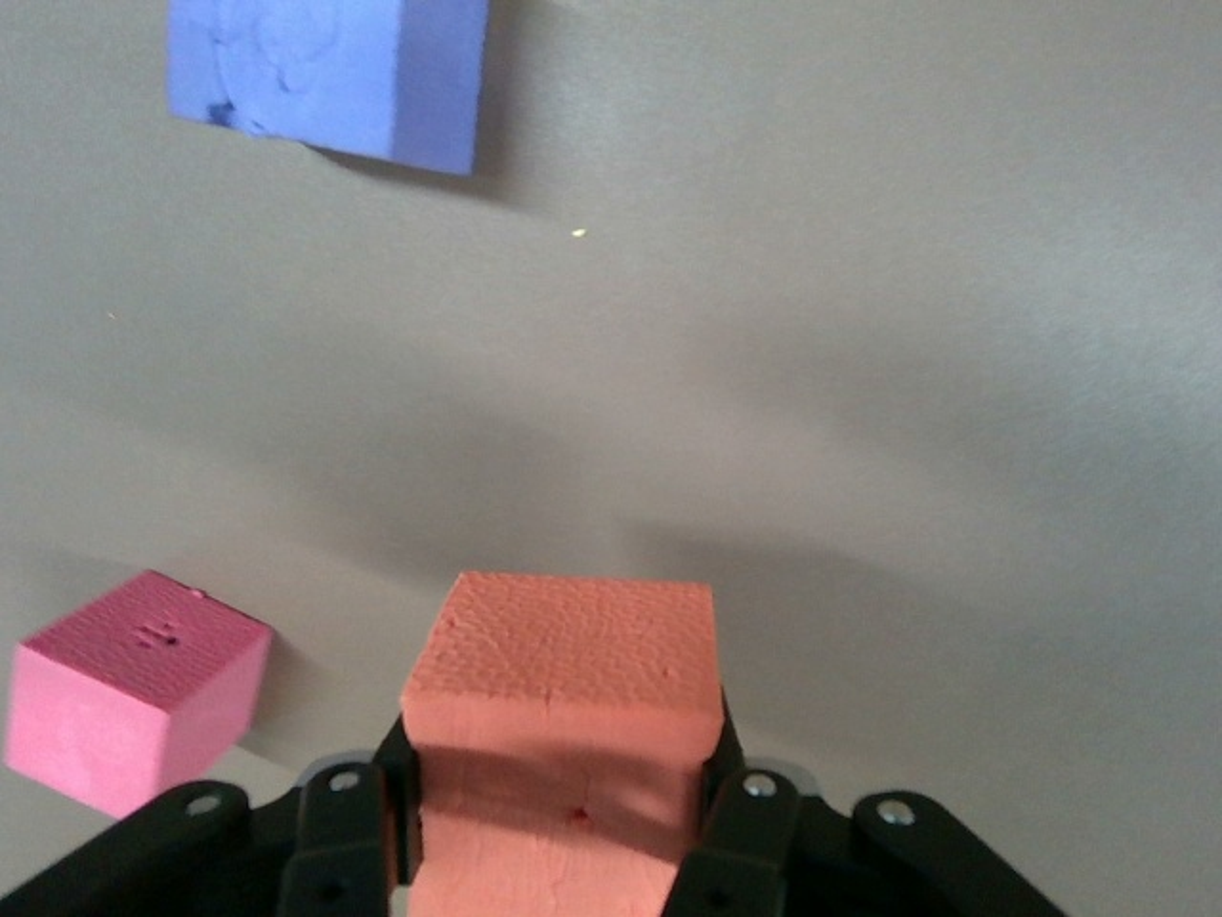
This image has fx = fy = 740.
How wide must the gripper open to fit around the red-pink cube @ (134, 686), in centimeters? -> 8.9
Need to know the nearer one: the red-pink cube @ (134, 686) or the orange block. -> orange block
How far is the orange block @ (564, 660) to the purple cube @ (323, 77), in centimeters? -> 15.1
